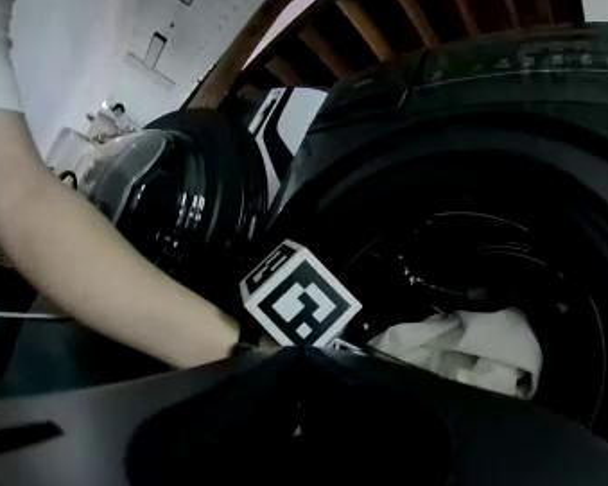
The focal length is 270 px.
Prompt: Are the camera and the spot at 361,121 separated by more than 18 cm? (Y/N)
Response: Y

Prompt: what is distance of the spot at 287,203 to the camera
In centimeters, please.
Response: about 39.3 cm

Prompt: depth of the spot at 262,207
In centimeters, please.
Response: about 38.9 cm

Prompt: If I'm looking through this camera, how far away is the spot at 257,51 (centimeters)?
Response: about 153.4 cm

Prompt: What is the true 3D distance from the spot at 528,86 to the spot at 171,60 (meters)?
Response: about 5.077 m

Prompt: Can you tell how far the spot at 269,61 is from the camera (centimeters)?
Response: about 141.5 cm

